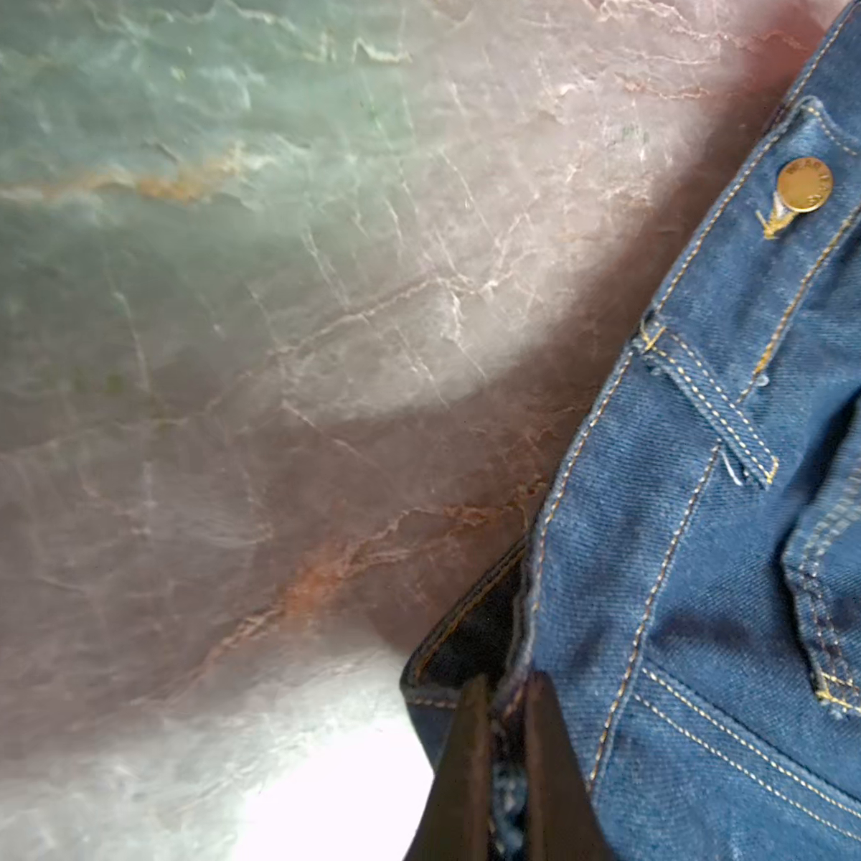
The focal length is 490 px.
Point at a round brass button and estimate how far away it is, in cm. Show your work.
Location: (803, 181)
Endpoints: (793, 161), (816, 208)
Size in the image = √((816 − 793)² + (208 − 161)²) = 52 px
Actual size ≈ 1.7 cm
Distance = focal length × actual size / size in the image = 490 × 1.7 / 52 = 16.0 cm
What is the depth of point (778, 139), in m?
0.159
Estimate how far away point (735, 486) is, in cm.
13.6
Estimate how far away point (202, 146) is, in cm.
12.2
